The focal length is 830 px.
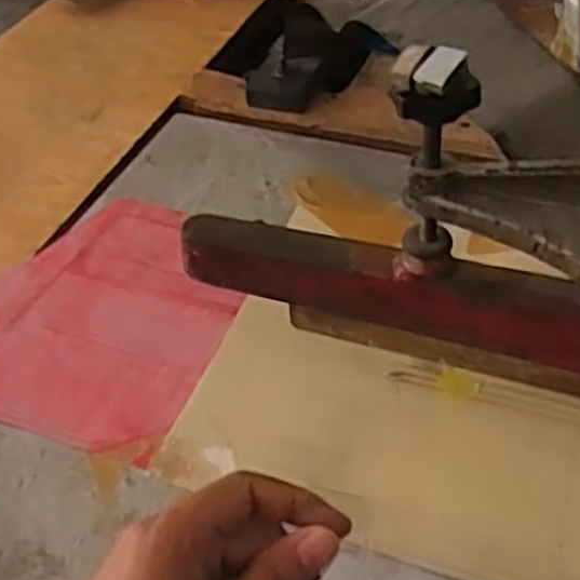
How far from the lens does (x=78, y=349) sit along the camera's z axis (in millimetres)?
488

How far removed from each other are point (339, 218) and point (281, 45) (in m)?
0.21

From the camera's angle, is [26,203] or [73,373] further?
[26,203]

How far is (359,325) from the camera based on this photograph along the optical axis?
1.421ft

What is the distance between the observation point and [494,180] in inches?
13.44

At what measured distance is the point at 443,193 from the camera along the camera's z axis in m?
0.35

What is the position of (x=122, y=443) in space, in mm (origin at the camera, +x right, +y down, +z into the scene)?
(-87, 79, 435)

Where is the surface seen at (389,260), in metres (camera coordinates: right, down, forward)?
(0.048, -0.014, 0.399)

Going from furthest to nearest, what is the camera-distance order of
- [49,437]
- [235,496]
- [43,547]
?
1. [49,437]
2. [43,547]
3. [235,496]

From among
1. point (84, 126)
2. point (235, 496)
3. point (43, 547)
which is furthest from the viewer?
point (84, 126)

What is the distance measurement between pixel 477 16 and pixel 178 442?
0.909ft

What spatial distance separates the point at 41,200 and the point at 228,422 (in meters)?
0.25

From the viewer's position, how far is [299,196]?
583 mm

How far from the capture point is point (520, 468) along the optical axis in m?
0.41

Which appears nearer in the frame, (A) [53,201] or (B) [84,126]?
(A) [53,201]

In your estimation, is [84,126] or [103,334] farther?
[84,126]

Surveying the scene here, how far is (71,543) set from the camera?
0.40 meters

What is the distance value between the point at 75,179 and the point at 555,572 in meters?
0.42

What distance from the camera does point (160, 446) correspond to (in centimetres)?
43.3

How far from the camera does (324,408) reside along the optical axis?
1.446ft

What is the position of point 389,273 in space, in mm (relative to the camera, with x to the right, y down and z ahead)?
(47, -8, 395)

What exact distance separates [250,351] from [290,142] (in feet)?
0.71

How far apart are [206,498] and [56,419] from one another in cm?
15.2
